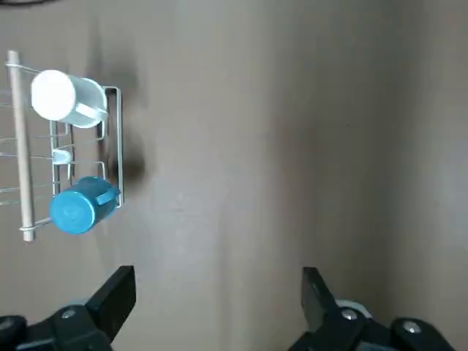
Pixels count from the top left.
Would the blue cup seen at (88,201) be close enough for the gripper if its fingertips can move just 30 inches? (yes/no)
Yes.

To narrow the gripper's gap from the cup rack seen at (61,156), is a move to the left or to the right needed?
Left.

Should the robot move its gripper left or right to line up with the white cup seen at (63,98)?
Left.

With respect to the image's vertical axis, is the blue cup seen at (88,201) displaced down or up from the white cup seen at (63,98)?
Down.

